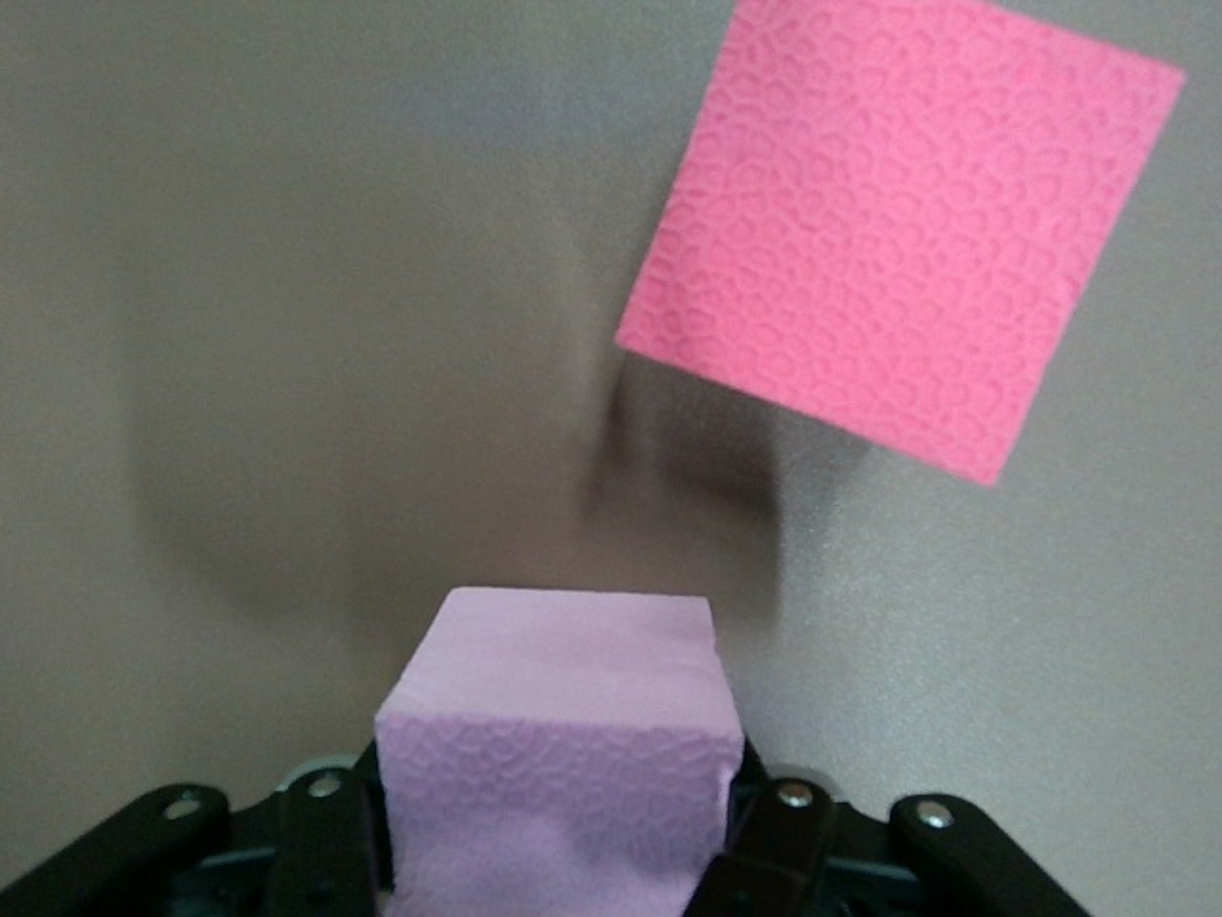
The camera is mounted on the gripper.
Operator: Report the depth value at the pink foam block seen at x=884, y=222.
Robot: It's 0.102 m away.
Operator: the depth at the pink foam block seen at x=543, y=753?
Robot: The pink foam block seen at x=543, y=753 sits about 0.114 m away.
